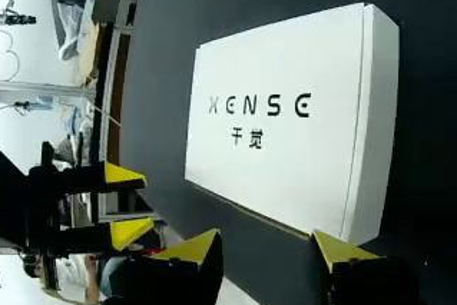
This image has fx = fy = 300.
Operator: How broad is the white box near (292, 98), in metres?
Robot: Best guess: 0.14 metres.
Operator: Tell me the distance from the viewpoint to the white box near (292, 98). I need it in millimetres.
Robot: Depth: 199 millimetres.
